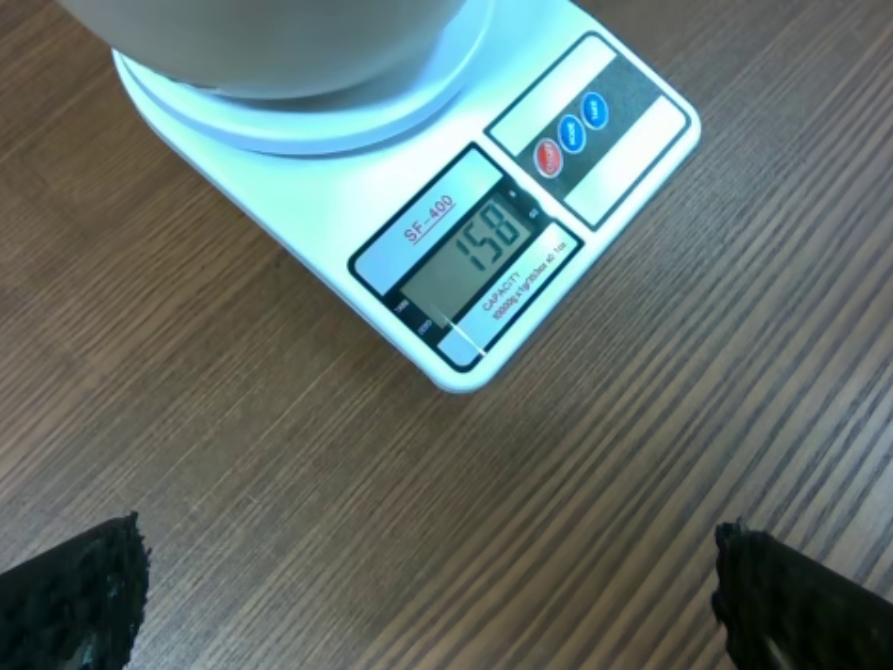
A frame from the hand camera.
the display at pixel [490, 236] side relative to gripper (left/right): right
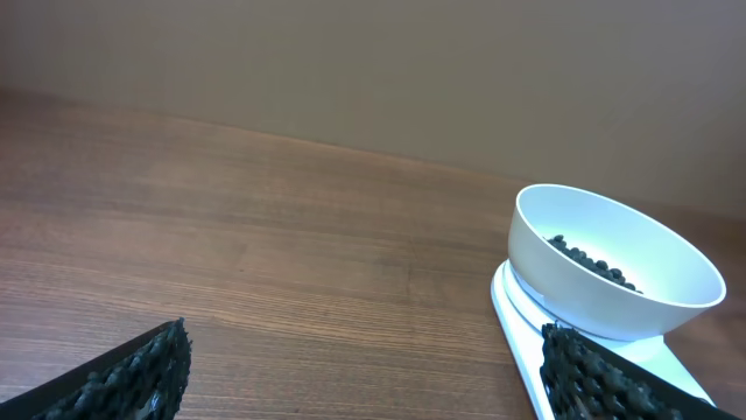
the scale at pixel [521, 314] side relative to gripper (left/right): right
